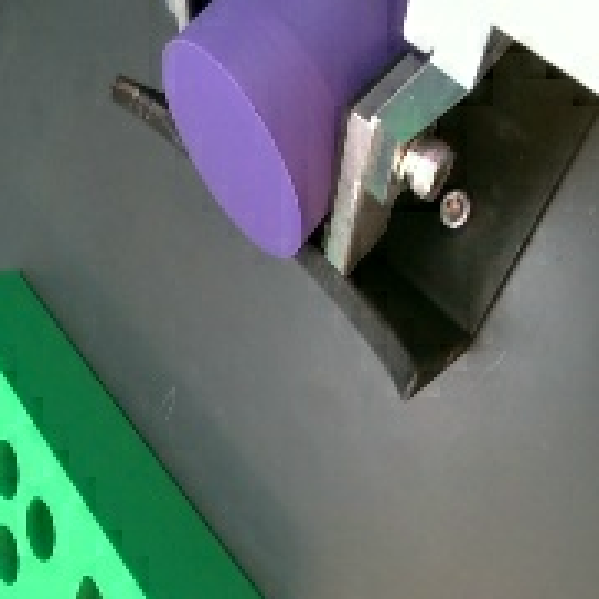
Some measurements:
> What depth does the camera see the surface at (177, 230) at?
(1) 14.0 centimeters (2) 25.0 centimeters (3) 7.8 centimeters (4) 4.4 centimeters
(2) 25.0 centimeters
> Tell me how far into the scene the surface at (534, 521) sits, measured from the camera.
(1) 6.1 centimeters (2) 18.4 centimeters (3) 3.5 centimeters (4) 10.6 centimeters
(2) 18.4 centimeters
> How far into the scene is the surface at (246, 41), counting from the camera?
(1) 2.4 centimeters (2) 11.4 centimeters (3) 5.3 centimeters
(2) 11.4 centimeters
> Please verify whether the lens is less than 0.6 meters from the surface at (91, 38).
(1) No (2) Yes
(2) Yes
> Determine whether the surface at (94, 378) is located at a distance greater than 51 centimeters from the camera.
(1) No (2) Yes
(1) No
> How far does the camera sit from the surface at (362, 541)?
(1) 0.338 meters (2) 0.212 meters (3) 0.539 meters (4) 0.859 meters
(2) 0.212 meters
